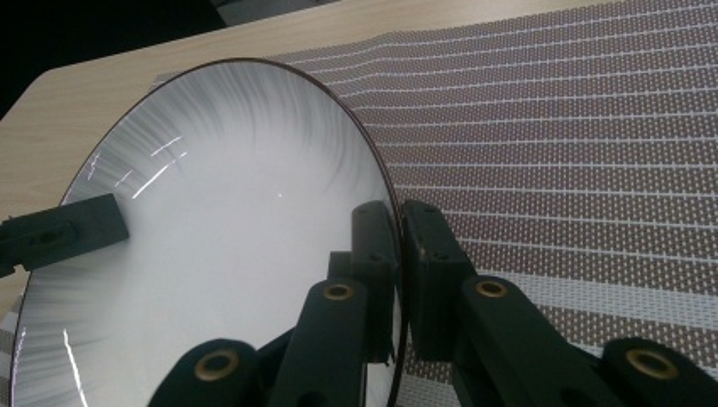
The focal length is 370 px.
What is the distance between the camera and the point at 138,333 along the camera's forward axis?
0.175m

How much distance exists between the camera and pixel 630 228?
0.459 feet

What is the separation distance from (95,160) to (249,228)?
85 mm

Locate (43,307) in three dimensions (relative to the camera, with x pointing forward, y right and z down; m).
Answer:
(0.170, -0.147, 0.049)

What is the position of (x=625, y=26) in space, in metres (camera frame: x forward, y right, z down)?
(0.184, 0.134, -0.089)

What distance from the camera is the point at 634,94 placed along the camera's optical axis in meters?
0.165

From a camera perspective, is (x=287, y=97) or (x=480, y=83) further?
(x=480, y=83)

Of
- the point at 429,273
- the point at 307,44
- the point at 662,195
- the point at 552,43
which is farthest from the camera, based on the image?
the point at 307,44

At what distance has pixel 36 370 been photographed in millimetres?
161

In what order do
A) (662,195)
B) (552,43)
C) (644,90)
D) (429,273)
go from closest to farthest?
(429,273) < (662,195) < (644,90) < (552,43)

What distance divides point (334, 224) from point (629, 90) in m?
0.147

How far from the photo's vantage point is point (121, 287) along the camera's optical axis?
0.182 m

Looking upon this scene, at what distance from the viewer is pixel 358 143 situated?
13.7 cm

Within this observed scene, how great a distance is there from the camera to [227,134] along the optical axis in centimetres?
17.9

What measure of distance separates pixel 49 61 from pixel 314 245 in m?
1.056

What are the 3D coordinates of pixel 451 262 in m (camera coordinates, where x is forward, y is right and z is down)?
(0.074, 0.019, 0.012)

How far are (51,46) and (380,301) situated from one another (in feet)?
3.730

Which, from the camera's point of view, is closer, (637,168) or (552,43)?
(637,168)

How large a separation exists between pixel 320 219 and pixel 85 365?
0.129 meters

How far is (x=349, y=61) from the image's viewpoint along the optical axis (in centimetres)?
24.9

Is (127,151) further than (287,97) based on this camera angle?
Yes

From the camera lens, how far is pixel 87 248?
0.169 meters

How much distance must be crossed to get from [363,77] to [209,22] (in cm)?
120.5
